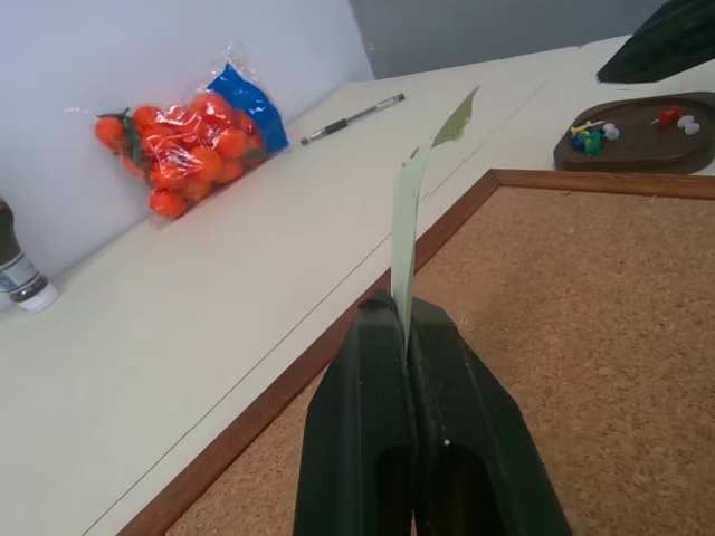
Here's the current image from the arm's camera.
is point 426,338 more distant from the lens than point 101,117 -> no
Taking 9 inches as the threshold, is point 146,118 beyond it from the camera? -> yes
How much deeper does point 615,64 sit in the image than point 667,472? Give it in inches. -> 4.9
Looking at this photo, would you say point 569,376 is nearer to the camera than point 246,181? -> yes
